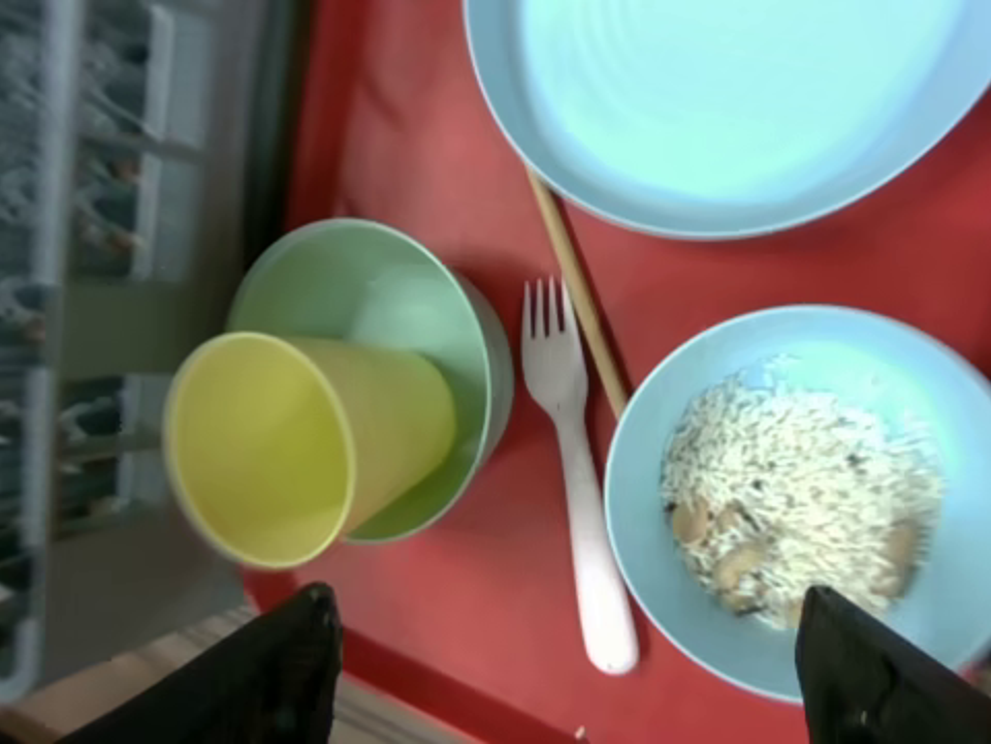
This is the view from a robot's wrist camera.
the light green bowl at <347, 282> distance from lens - 27.3 cm
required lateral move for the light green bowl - left
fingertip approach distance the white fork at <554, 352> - 16.8 cm
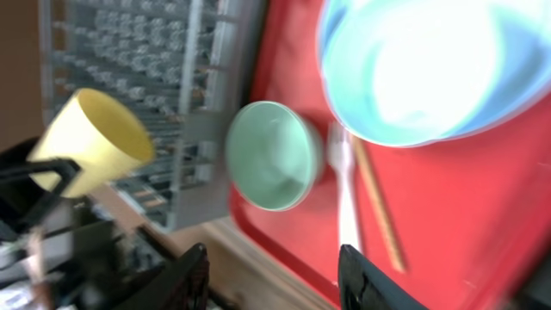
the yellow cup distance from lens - 22.8 cm
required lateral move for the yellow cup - left
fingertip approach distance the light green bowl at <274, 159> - 24.9 cm
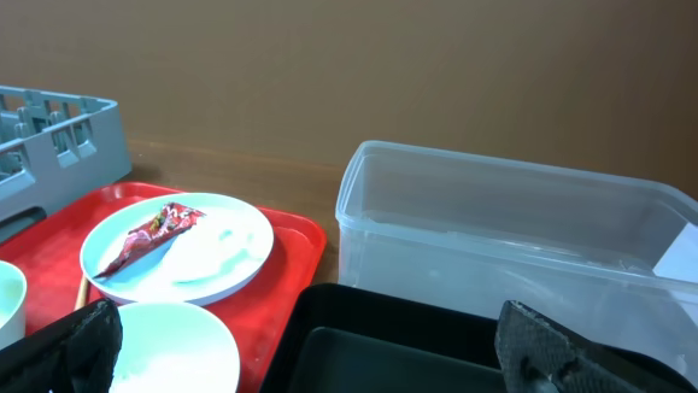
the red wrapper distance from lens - 43.8 cm
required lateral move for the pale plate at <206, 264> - left
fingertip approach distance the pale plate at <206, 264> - 24.0 cm
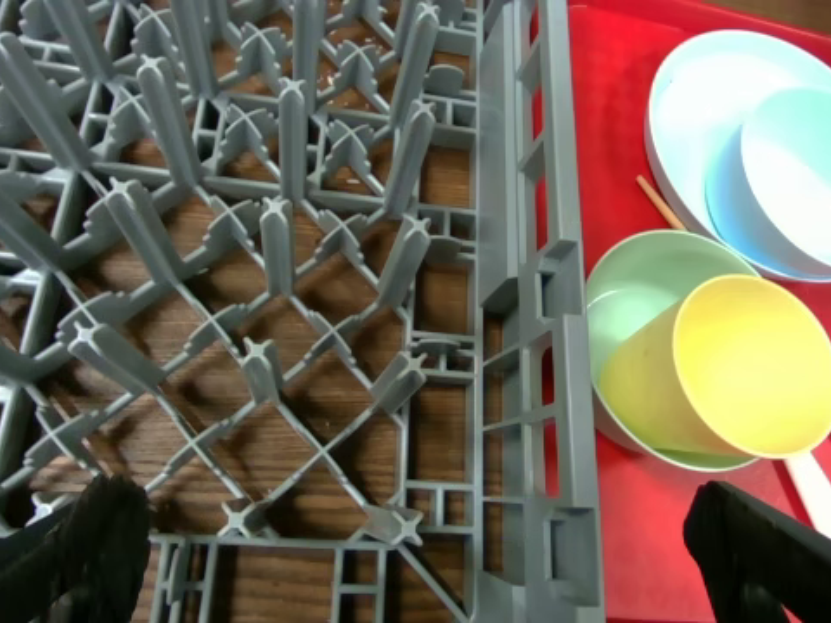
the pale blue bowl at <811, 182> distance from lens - 37.1 cm
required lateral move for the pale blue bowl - right
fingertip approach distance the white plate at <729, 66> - 35.5 cm
